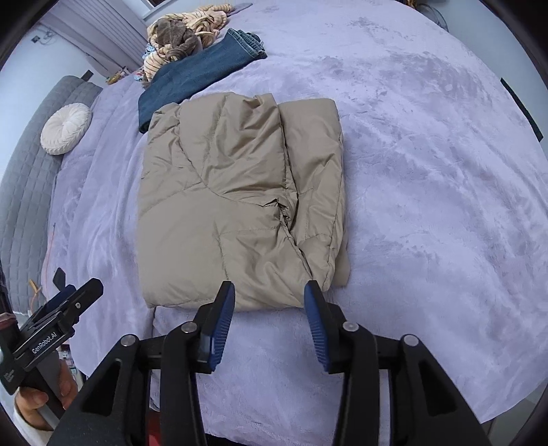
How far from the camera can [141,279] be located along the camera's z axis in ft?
0.753

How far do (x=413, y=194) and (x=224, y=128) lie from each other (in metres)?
0.250

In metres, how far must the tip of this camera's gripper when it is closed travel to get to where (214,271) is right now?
0.067

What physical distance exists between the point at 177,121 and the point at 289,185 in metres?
0.188

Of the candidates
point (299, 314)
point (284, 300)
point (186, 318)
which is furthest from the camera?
point (186, 318)

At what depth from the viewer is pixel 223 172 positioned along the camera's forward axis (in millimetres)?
211

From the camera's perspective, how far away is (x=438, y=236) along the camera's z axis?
8.01 inches

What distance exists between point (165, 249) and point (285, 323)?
0.542 ft

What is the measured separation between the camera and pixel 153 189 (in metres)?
0.250

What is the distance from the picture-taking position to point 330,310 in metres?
0.087

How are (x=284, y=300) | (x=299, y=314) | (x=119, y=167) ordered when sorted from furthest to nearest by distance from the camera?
(x=119, y=167) > (x=299, y=314) > (x=284, y=300)

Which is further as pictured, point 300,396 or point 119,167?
point 119,167

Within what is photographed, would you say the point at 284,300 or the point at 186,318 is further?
the point at 186,318

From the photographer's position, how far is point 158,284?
0.203 metres

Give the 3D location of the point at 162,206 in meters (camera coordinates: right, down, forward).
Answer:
(-0.127, -0.033, 0.231)

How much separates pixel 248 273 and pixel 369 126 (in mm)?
280

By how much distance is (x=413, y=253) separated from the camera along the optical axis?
0.209m

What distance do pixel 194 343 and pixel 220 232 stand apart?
0.126 m

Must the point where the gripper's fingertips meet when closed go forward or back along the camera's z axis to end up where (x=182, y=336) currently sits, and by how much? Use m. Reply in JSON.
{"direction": "back", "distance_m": 0.059}

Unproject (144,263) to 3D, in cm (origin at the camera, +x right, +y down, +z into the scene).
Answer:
(-15.4, 3.7, 22.8)

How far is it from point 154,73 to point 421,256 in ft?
2.990

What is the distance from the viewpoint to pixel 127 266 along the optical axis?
14.45 inches

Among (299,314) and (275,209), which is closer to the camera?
(275,209)

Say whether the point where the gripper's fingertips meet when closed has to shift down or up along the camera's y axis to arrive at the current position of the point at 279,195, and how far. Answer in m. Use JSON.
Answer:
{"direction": "up", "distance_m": 0.072}

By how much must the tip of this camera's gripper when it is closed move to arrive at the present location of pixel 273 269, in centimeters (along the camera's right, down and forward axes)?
(0.3, -0.8, 3.4)

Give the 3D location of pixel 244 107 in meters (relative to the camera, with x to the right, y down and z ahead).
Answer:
(-0.027, -0.136, 0.199)

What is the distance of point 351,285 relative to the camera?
0.749 ft
